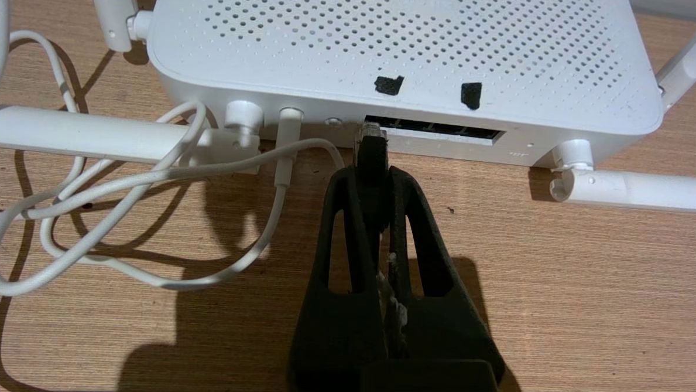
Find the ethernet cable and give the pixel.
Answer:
(372, 156)

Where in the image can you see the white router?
[396, 44]

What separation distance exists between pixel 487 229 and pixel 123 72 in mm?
167

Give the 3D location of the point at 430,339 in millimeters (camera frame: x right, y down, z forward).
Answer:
(16, 28, 75)

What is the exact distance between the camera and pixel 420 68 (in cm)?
13.7

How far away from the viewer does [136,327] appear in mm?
124

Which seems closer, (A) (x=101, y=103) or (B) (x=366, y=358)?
(B) (x=366, y=358)

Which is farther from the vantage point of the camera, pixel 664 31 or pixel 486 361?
pixel 664 31

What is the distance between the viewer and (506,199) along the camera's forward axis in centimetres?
16.4

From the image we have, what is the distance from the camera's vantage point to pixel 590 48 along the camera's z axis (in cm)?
15.2

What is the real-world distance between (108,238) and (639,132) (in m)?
0.20

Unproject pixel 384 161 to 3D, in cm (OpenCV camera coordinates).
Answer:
(1.1, -1.0, 11.3)

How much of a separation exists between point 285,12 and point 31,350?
14.1cm

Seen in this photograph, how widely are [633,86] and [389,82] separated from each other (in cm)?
10.0

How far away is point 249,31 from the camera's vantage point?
0.432ft

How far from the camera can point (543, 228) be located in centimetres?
16.1

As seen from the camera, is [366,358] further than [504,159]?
No

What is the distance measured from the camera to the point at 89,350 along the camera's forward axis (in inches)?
4.72

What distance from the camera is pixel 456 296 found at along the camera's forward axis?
0.274 ft
